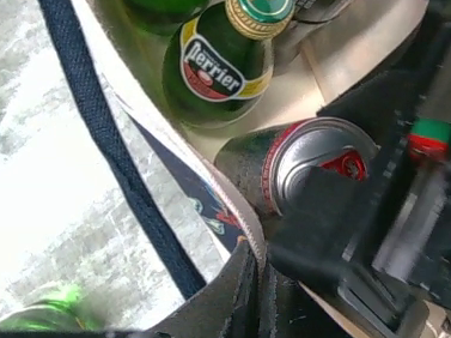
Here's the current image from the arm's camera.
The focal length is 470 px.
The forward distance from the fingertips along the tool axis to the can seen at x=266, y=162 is 5.1 cm.
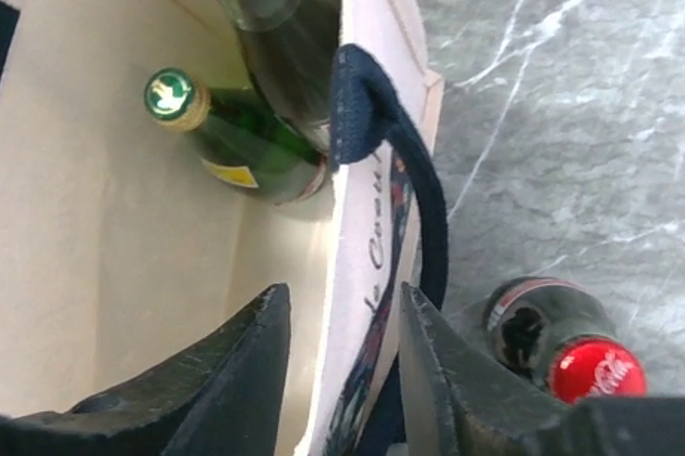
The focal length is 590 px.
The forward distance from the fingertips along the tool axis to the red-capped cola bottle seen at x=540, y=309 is 4.8 cm.
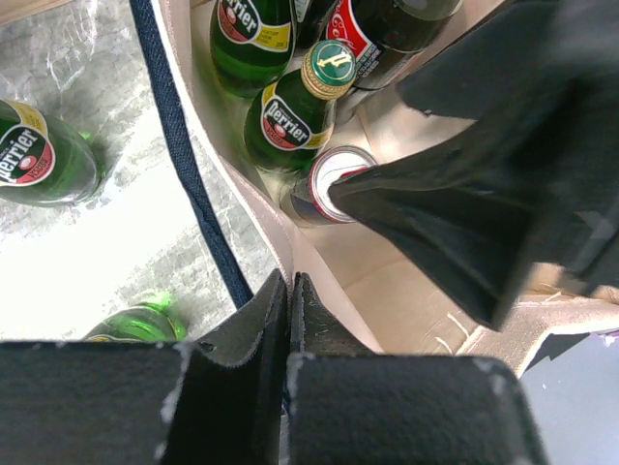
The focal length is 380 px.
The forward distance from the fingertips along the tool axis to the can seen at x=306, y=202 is 10.3 cm.
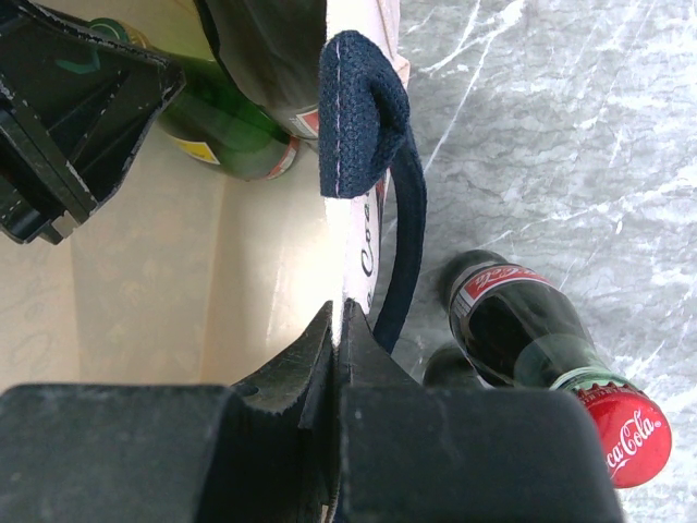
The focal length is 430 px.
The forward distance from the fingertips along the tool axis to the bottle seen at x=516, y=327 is 0.9 cm.
